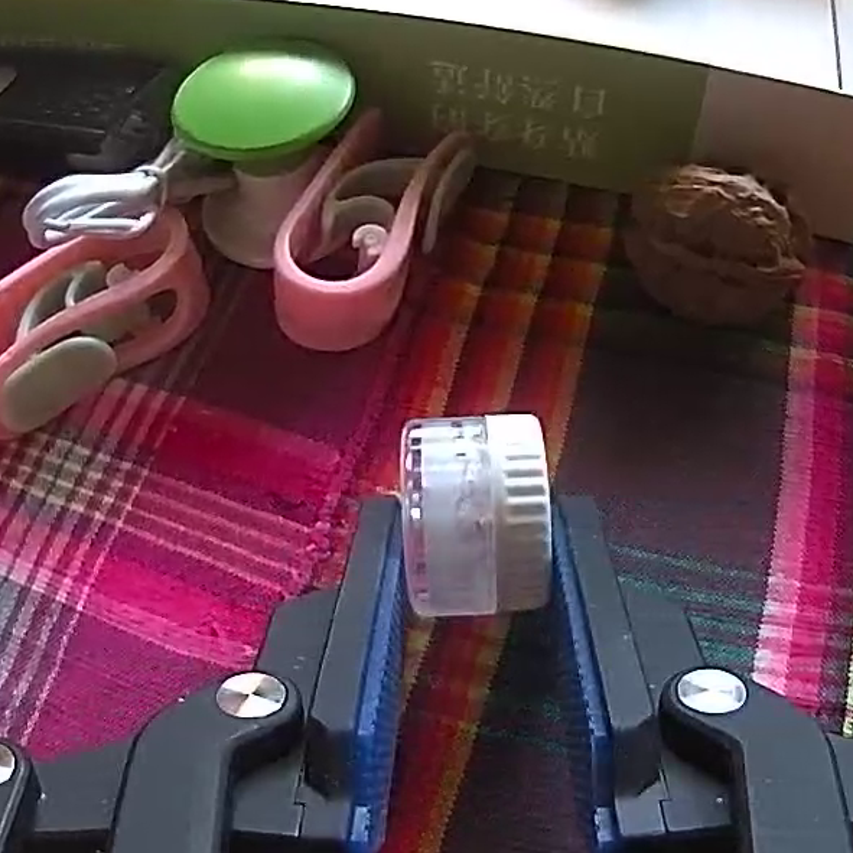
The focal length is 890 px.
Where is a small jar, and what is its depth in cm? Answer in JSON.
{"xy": [474, 510], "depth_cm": 10.4}
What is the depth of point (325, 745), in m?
0.073
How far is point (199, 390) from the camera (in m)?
0.147
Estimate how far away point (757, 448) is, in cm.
13.8
